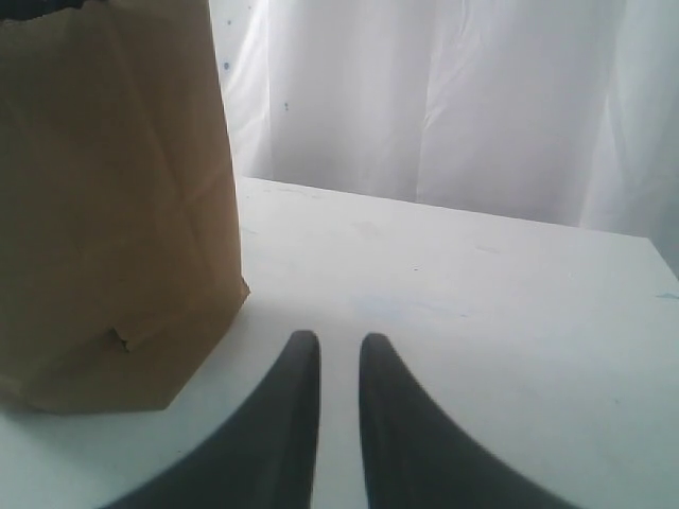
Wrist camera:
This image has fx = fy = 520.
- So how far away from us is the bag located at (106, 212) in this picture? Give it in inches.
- roughly 12.7 inches
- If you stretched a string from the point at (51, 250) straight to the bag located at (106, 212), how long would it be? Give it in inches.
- roughly 1.5 inches
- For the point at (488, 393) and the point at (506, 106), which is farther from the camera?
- the point at (506, 106)
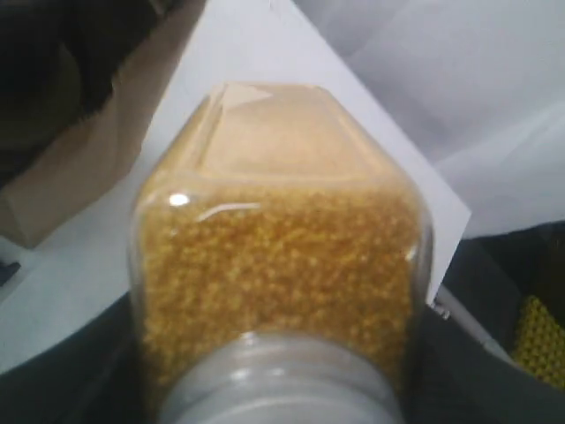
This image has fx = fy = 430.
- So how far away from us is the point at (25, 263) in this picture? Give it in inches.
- roughly 16.3 inches
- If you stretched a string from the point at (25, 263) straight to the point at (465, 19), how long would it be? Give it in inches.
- roughly 24.4 inches
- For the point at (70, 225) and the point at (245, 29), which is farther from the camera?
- the point at (245, 29)
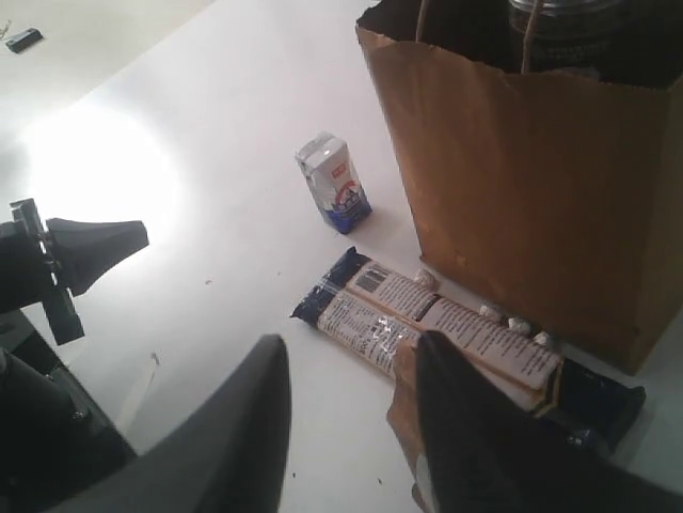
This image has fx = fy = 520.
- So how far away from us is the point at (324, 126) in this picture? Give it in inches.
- roughly 29.0 inches
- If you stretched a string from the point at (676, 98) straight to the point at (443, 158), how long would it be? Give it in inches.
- roughly 6.2 inches
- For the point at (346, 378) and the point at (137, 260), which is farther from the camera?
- the point at (137, 260)
